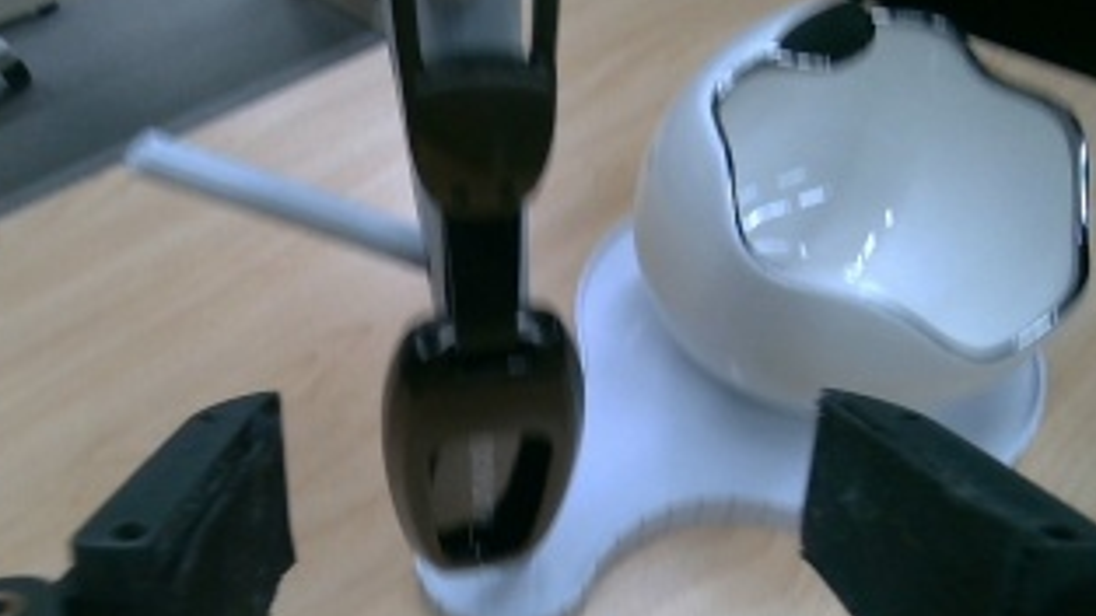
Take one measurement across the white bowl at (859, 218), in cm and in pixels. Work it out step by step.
Real size ≈ 13.3 cm
Edges: (639, 204), (1083, 204)
Size in pixels = 1083 − 639 = 444 px
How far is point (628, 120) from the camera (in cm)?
40.0
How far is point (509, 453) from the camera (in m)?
0.166
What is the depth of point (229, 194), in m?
0.123
